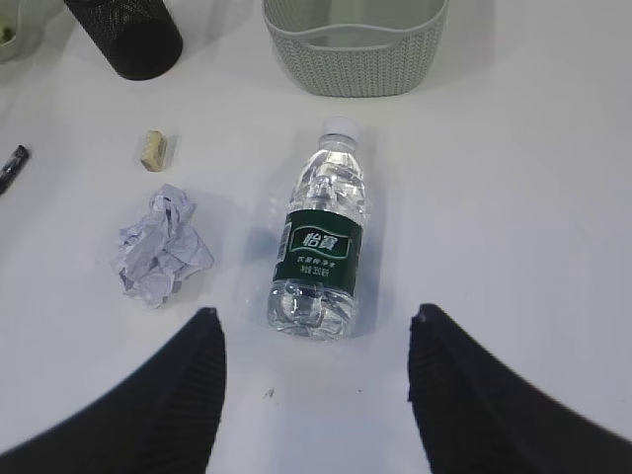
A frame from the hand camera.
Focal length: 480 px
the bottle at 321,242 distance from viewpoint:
33.9 cm.
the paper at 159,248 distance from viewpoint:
37.0 cm.
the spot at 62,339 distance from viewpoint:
40.3 cm.
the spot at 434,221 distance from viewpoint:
39.4 cm.
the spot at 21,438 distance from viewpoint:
37.5 cm.
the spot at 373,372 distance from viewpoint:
35.4 cm.
